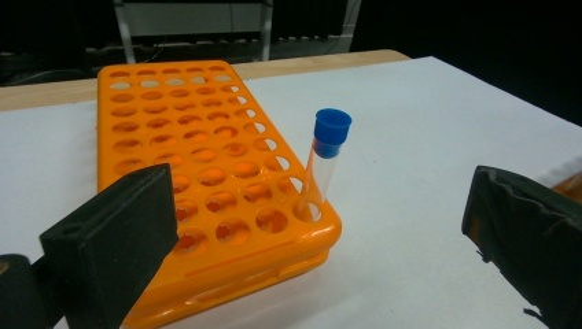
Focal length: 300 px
Based on this photo, what's the distance between the surface at 69,108 and the surface at 158,220?
A. 580 millimetres
B. 305 millimetres
Answer: B. 305 millimetres
From this vantage point, how far off is the surface at 217,310?
A. 79 millimetres
B. 377 millimetres
C. 822 millimetres
D. 173 millimetres
Answer: D. 173 millimetres
Measure the surface at 298,263 to the surface at 120,272, straight line.
A. 13 millimetres
B. 59 millimetres
C. 28 millimetres
D. 125 millimetres
Answer: D. 125 millimetres
In the actual world, the surface at 107,232 is how far from the surface at 217,310?
A. 71 millimetres
B. 133 millimetres
Answer: B. 133 millimetres
Looking at this photo, is the surface at 298,263 or the surface at 120,272 farther from where the picture was taken?
A. the surface at 298,263
B. the surface at 120,272
Answer: A. the surface at 298,263
Let me know the depth of the surface at 419,289.
A. 63 millimetres
B. 200 millimetres
C. 112 millimetres
D. 35 millimetres
Answer: B. 200 millimetres
Give me the range from the camera to the surface at 69,108.
A. 161 millimetres
B. 303 millimetres
Answer: B. 303 millimetres
Can you tell how far the surface at 158,220 is from the camera?
A. 38 millimetres
B. 18 millimetres
C. 77 millimetres
D. 157 millimetres
Answer: C. 77 millimetres
